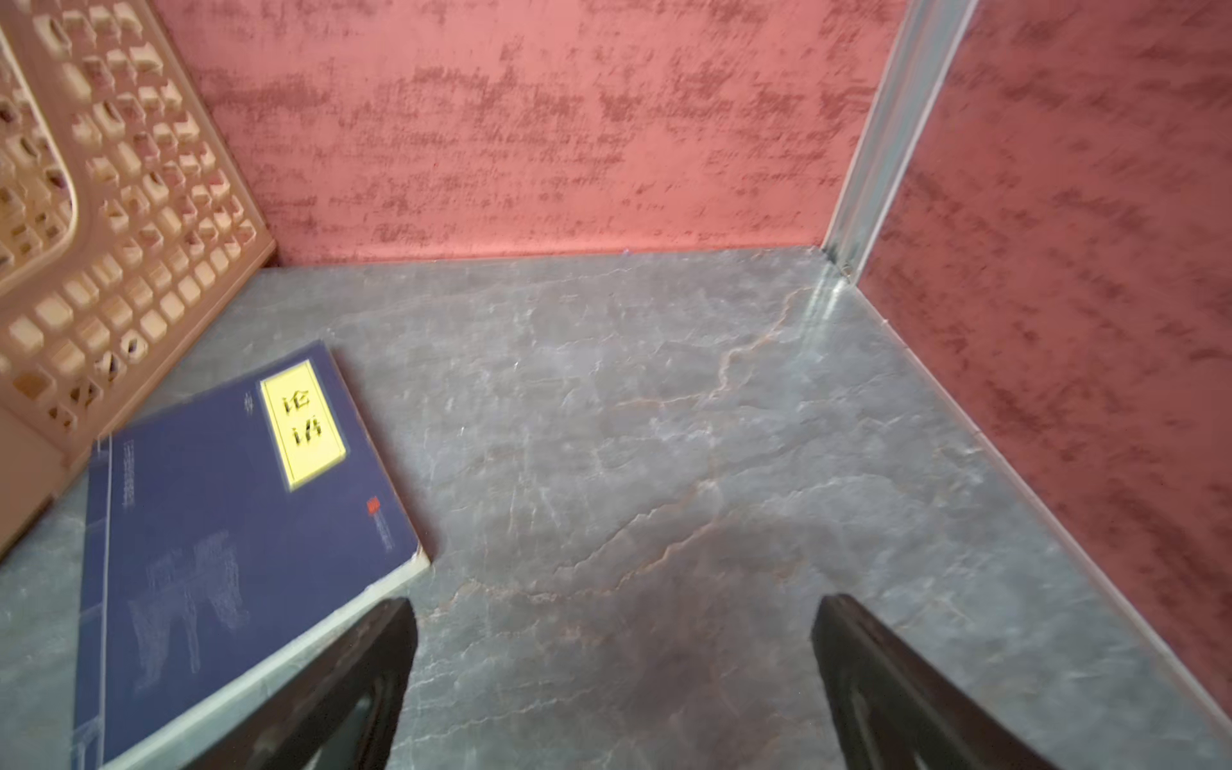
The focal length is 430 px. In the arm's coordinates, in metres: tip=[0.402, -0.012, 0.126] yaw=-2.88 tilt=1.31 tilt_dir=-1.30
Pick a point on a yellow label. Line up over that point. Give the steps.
Yellow label: pixel (301, 421)
Where the gripper would land: (615, 748)
Gap right in the picture ≈ -0.192 m
Gap up in the picture ≈ 0.142 m
Picture right, in the arm's axes = (cos(yaw), sin(yaw)) = (cos(-2.88), sin(-2.88)) = (-0.966, -0.259)
Picture up, in the arm's axes = (-sin(yaw), cos(yaw)) = (0.259, -0.966)
Move = gap right × picture right + gap up × picture up = -0.192 × (-0.966, -0.259) + 0.142 × (0.259, -0.966) = (0.222, -0.087) m
Target = tip + move = (0.402, -0.012) + (0.222, -0.087) = (0.624, -0.099) m
Length of the move = √(0.222² + (-0.087)²) = 0.238 m
Lined up before moving (within 0.02 m)? 0.238 ≥ 0.02, so no
